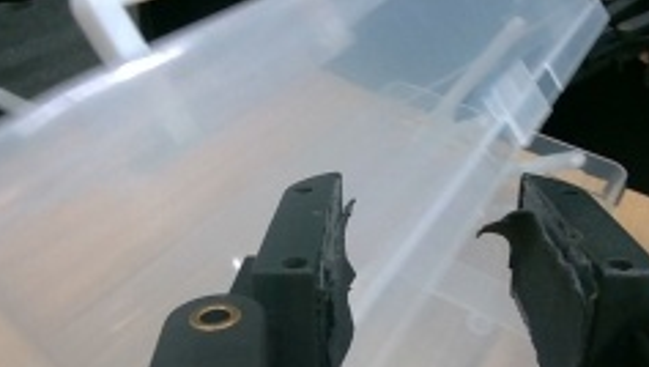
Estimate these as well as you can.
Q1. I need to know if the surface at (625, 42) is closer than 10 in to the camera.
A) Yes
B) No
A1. B

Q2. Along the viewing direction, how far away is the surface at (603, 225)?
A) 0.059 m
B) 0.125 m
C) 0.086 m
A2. C

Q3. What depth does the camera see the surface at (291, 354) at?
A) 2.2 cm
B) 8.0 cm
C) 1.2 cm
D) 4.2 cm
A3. B

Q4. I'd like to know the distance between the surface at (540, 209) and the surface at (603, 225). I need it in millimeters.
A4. 14 mm

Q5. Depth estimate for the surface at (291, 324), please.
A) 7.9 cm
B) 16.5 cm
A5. A

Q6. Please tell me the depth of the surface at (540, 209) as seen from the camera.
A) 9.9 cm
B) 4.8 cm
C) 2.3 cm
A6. A

